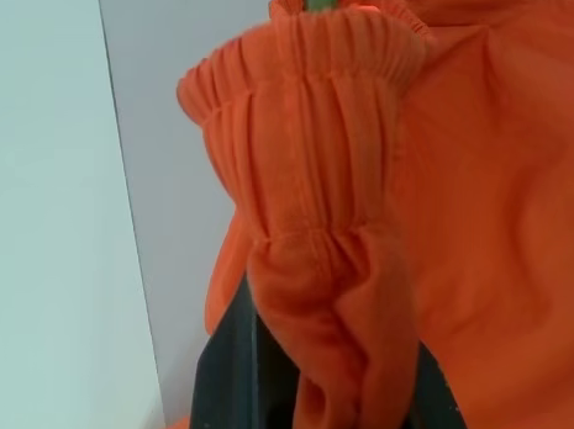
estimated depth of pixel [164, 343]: 28.9 cm
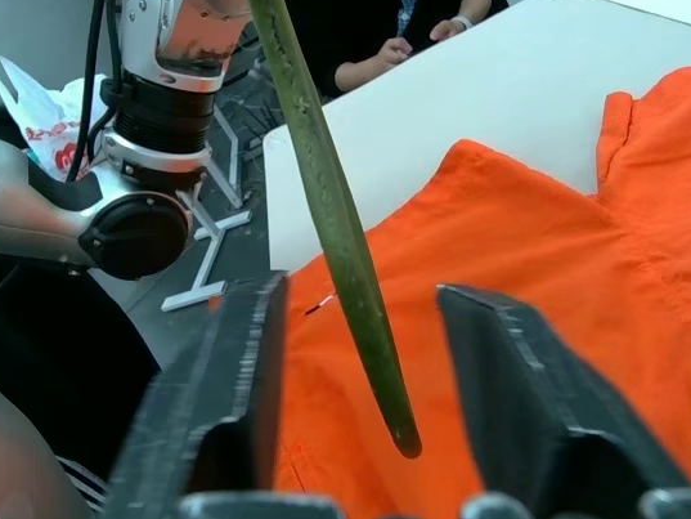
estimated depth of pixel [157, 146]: 30.2 cm
